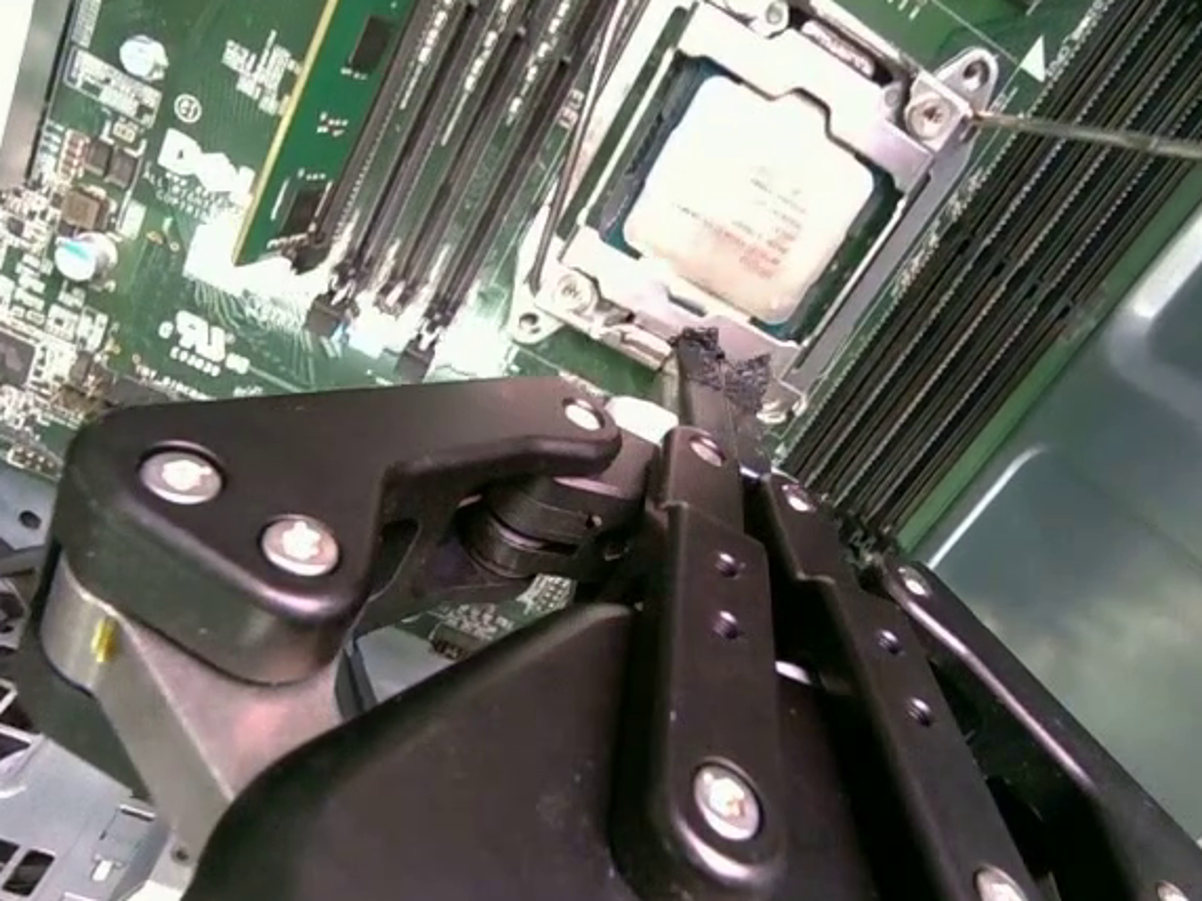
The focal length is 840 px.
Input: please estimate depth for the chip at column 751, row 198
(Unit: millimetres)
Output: 175 millimeters
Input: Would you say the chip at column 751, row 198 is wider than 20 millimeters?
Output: Yes
